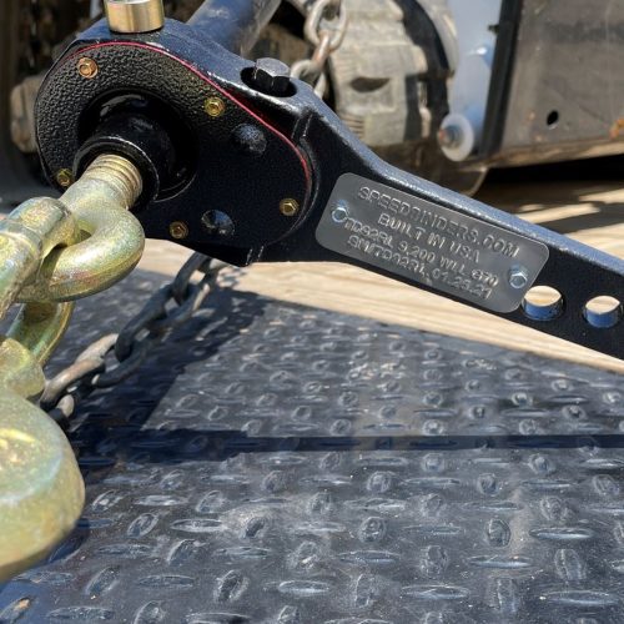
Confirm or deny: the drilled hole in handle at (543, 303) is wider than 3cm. No.
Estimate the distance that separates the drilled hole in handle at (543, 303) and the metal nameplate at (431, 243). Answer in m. 0.054m.
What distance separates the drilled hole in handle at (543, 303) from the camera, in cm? 53.3cm.
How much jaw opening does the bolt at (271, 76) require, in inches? 0.5in.
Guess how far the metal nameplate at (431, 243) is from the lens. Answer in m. 0.507m.
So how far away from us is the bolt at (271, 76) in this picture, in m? 0.480m.
